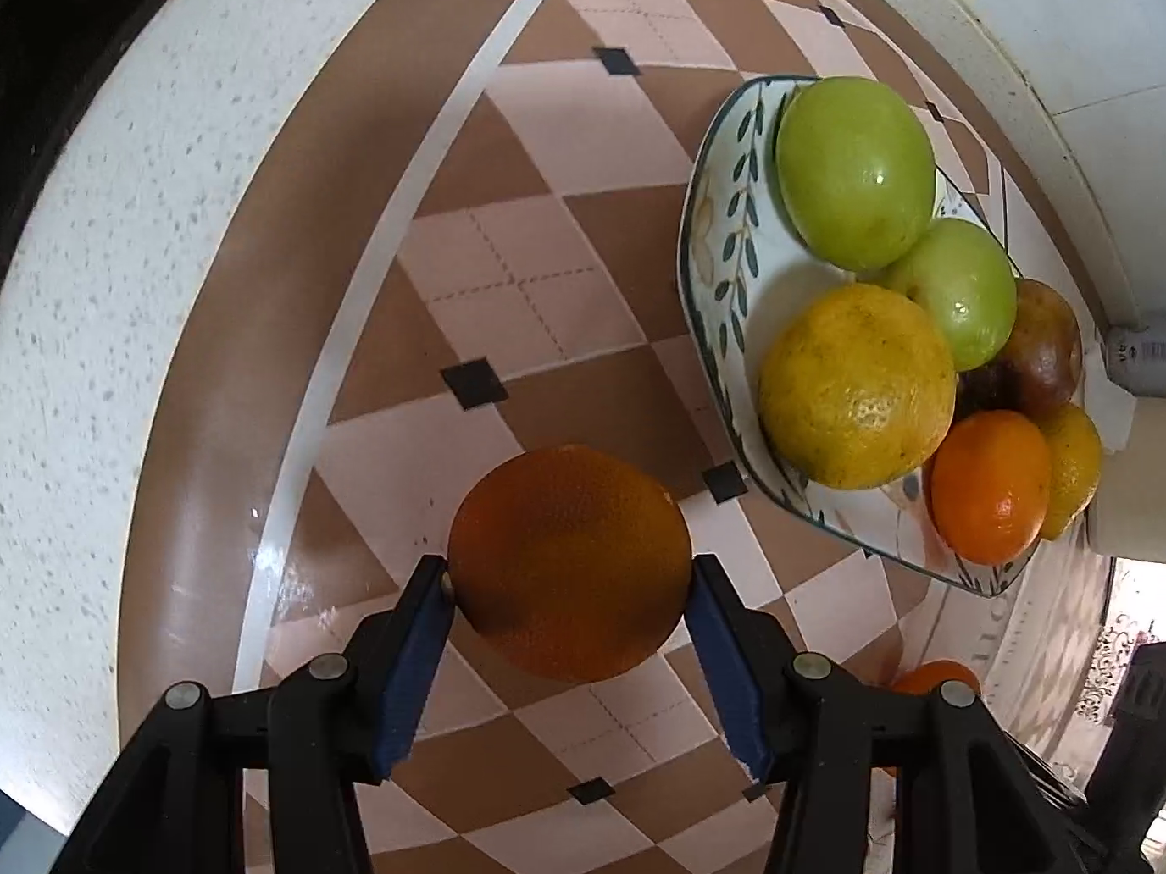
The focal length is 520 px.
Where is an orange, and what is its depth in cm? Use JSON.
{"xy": [569, 550], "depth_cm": 9.4}
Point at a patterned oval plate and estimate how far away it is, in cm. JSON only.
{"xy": [747, 275], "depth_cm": 14.9}
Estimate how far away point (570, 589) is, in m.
0.10
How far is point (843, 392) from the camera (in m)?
0.11
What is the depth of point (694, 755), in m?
0.16
